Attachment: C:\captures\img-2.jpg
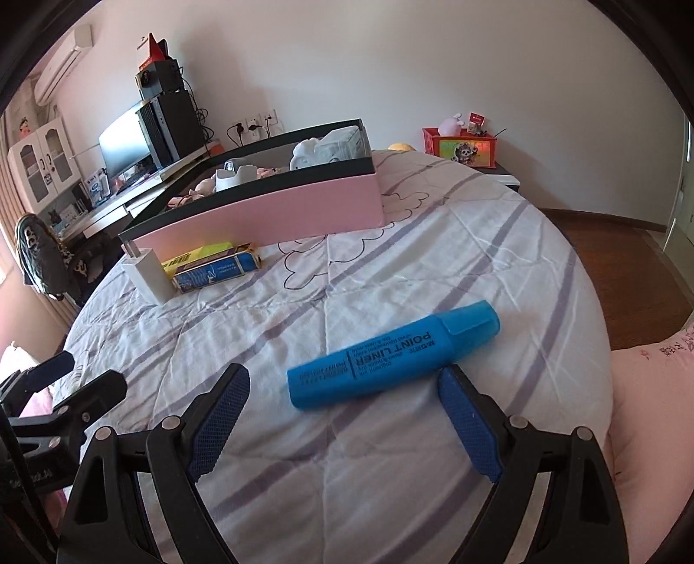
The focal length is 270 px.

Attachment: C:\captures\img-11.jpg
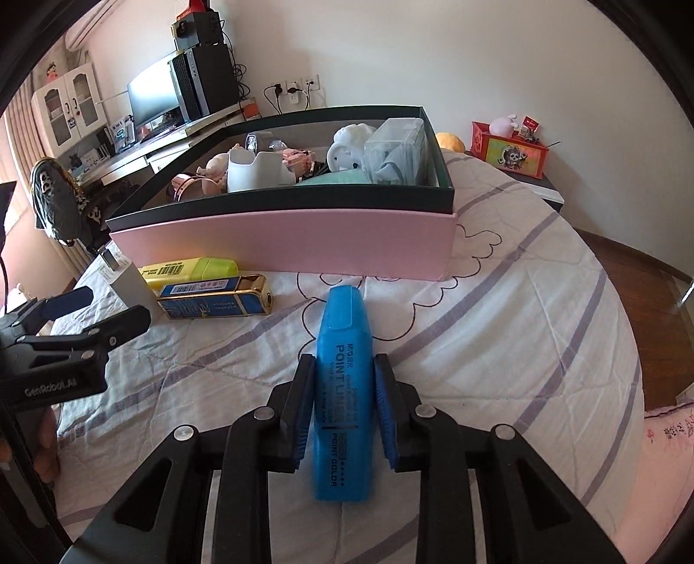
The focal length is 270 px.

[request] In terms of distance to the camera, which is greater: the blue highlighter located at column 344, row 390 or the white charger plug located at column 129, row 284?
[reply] The white charger plug
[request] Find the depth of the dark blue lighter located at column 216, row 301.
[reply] 0.146 metres
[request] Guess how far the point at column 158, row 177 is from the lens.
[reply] 0.221 metres
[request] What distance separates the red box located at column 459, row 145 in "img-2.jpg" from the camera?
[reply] 0.984 metres
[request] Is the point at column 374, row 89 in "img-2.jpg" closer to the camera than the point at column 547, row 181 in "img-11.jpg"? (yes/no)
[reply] No
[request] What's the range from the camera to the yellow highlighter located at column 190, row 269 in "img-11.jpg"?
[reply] 0.165 metres
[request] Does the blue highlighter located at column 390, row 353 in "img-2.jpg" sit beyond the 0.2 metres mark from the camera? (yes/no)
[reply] No
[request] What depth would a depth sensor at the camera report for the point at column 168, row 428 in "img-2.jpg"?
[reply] 0.064 metres
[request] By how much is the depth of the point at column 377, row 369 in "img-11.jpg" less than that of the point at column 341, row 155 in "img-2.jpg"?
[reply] 0.118 metres
